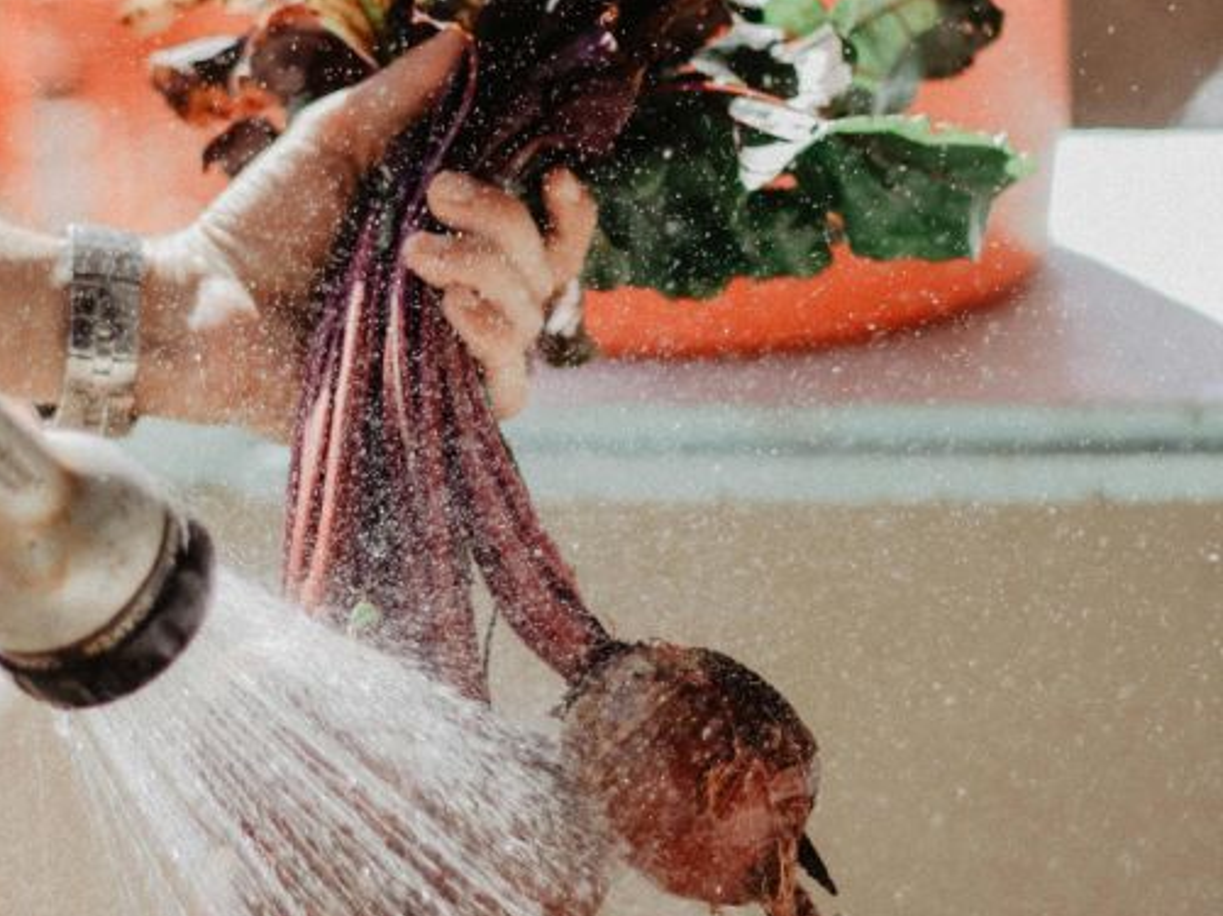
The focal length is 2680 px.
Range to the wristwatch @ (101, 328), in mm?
880 mm
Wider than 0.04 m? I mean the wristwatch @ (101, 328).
no
